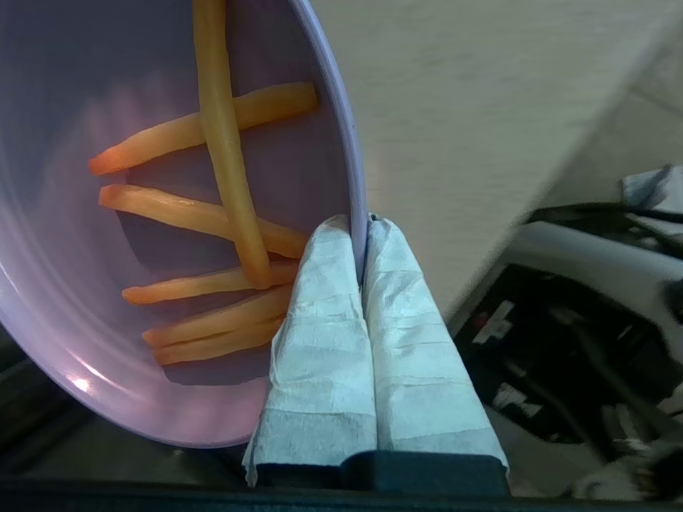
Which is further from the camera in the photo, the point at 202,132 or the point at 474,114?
the point at 474,114

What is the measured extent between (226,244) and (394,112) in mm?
134

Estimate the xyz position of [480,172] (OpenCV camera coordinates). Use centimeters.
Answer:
(7.6, -4.6, 25.8)

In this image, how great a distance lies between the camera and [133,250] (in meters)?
0.196

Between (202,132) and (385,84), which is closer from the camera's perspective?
(202,132)

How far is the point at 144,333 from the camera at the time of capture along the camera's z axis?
0.614 feet

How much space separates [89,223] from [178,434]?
0.099 m

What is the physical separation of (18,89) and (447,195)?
21.4 cm

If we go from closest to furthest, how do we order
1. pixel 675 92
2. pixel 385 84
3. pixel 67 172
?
1. pixel 67 172
2. pixel 385 84
3. pixel 675 92

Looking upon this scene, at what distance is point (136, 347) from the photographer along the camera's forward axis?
19.6cm

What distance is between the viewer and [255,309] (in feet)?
0.553

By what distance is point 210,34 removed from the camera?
0.137m

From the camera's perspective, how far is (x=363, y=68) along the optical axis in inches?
10.26

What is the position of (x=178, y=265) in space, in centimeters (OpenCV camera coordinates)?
(-7.1, 0.4, 19.4)

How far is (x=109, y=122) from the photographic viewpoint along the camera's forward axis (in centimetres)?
17.8

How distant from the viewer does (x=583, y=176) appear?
97.7 cm

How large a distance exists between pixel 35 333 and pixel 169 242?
0.229 ft

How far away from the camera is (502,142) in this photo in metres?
0.249

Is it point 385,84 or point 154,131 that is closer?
point 154,131

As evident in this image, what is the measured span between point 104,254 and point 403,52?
0.185 m

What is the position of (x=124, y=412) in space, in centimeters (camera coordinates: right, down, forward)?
(-9.0, 6.5, 18.2)

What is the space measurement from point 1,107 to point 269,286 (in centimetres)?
13.0

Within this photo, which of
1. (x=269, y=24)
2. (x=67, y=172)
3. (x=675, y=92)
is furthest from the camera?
(x=675, y=92)
